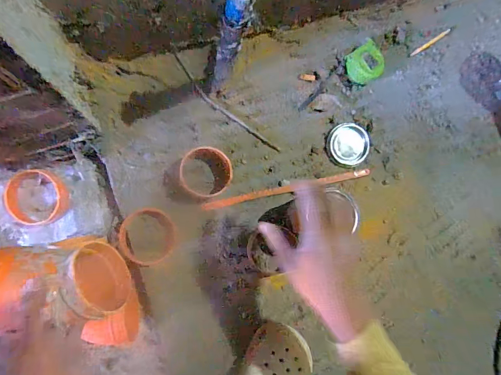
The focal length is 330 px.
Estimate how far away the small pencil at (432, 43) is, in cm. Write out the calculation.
Opposite edges: (410, 56), (451, 29)
Real size across the view ≈ 9.3 cm
Size in pixels = √((451 − 410)² + (56 − 29)²) = 49 px
Distance from the camera = focal length × real size / size in pixels = 330 × 9.3 / 49 = 62.6 cm
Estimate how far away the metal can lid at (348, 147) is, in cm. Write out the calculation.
Opposite edges: (325, 144), (370, 144)
Real size across the view ≈ 8.0 cm
Size in pixels = 370 − 325 = 45 px
Distance from the camera = focal length × real size / size in pixels = 330 × 8.0 / 45 = 58.7 cm
